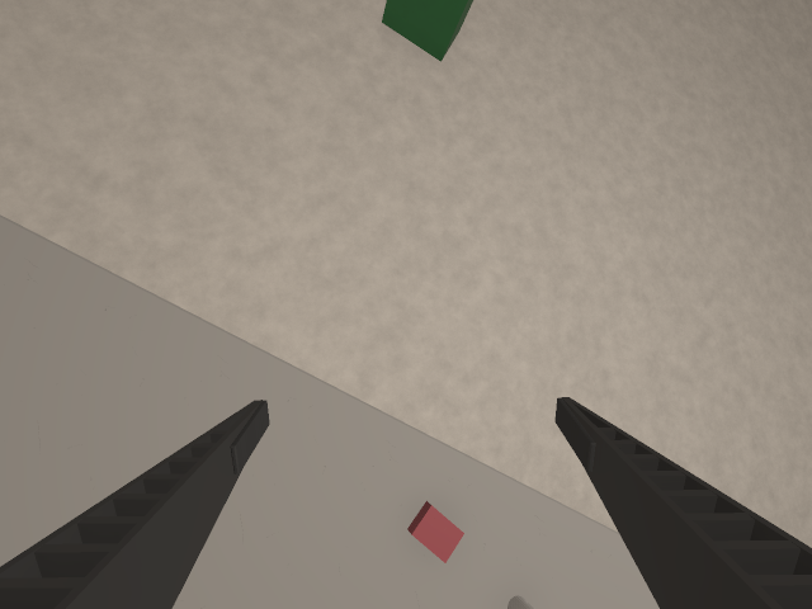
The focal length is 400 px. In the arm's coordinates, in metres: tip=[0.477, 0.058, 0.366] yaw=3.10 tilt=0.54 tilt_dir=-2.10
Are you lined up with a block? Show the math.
Block: at (435, 532)
Spot straight below the gripper: (335, 396)
Error right in the picture ≈ 0.102 m
Error up in the picture ≈ -0.133 m
Picture right, in the arm's axes = (cos(yaw), sin(yaw)) = (cos(3.10), sin(3.10)) = (-0.999, 0.042)
Picture up, in the arm's axes = (-sin(yaw), cos(yaw)) = (-0.042, -0.999)
Move = error right × picture right + error up × picture up = 0.102 × (-0.999, 0.042) + (-0.133) × (-0.042, -0.999) = (-0.096, 0.137) m
New position = tip + move = (0.477, 0.058) + (-0.096, 0.137) = (0.381, 0.195) m
Length of the move = √((-0.096)² + 0.137²) = 0.167 m
Lined up (within 0.02 m)? 0.167 ≥ 0.02, so no
